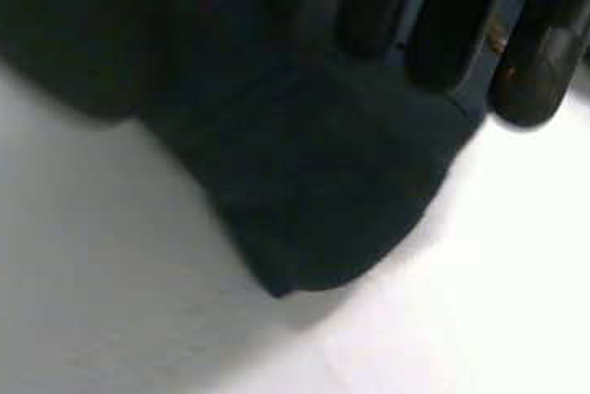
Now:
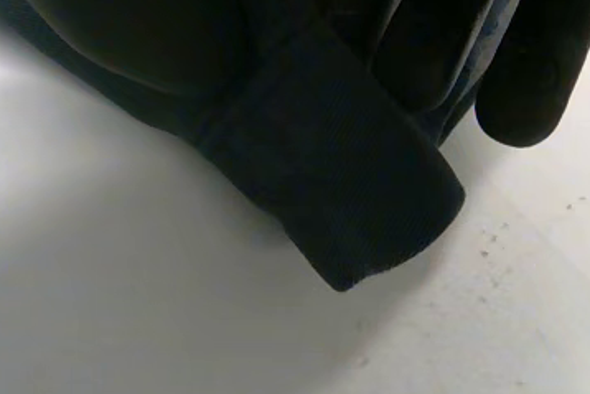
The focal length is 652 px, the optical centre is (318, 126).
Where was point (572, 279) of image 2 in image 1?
[315, 371]
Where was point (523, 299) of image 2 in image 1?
[230, 382]
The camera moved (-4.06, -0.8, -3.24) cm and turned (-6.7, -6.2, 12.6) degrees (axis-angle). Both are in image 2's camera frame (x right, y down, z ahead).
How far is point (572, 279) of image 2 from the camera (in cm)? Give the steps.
Same point in image 1: (315, 371)
Lens distortion: small
With the camera's turn undone = (315, 371) rotated by (6.7, 6.2, -12.6) degrees = (428, 277)
Parallax in x = 428 - 572 = -144 px
Pixels from centre = 428 - 318 = 110 px
Depth = (focal length * move right - pixels from centre * move ahead) / parallax = (652 * (-4.06) - 110 * (-3.24)) / (-144) = (-2647.12 - (-356.4)) / (-144) = -2290.72 / (-144) = 15.9 cm
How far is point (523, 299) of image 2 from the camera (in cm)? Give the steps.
Same point in image 1: (230, 382)
Lens distortion: small
With the camera's turn undone = (230, 382) rotated by (6.7, 6.2, -12.6) degrees = (350, 302)
Parallax in x = 350 - 523 = -173 px
Pixels from centre = 350 - 318 = 32 px
Depth = (focal length * move right - pixels from centre * move ahead) / parallax = (652 * (-4.06) - 32 * (-3.24)) / (-173) = (-2647.12 - (-103.68)) / (-173) = -2543.44 / (-173) = 14.7 cm
